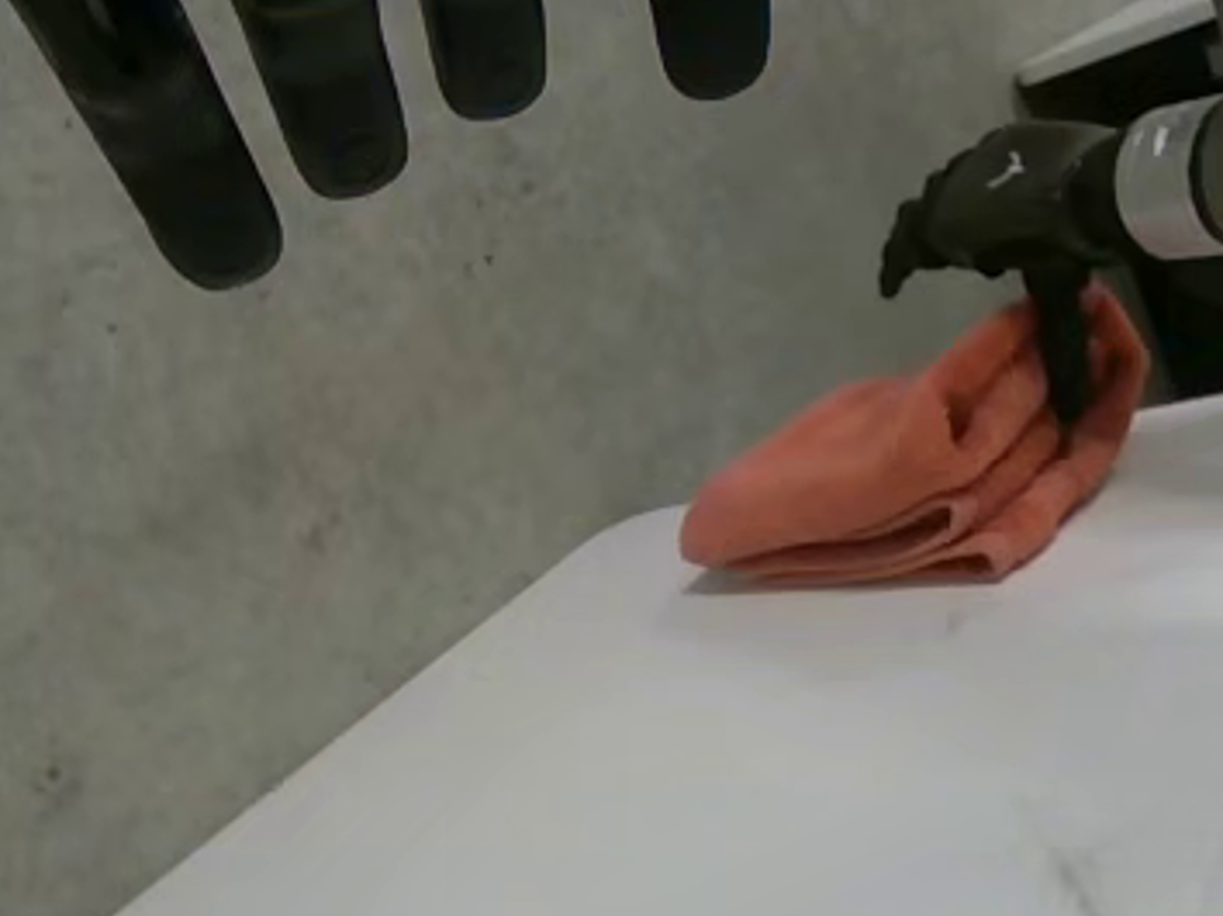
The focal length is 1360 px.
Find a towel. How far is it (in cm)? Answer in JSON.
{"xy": [944, 471], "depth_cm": 61.8}
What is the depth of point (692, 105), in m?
1.164
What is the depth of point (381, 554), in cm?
84.7
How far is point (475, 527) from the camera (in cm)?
90.9
